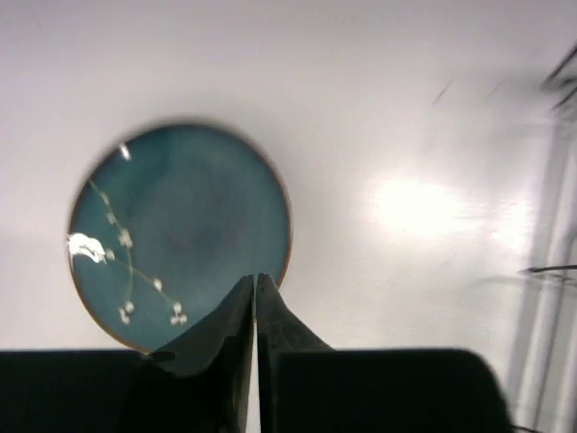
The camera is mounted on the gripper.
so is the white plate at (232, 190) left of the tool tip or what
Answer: not in this picture
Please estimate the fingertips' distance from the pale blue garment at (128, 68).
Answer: not in frame
